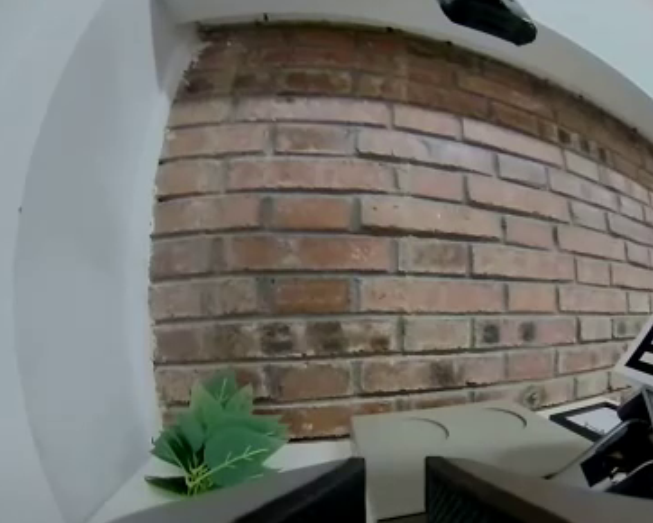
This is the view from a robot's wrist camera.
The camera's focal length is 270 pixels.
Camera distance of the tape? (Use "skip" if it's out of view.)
skip
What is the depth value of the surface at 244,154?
approx. 413 millimetres
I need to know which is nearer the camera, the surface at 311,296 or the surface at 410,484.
the surface at 410,484
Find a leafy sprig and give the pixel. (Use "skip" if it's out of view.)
222,446
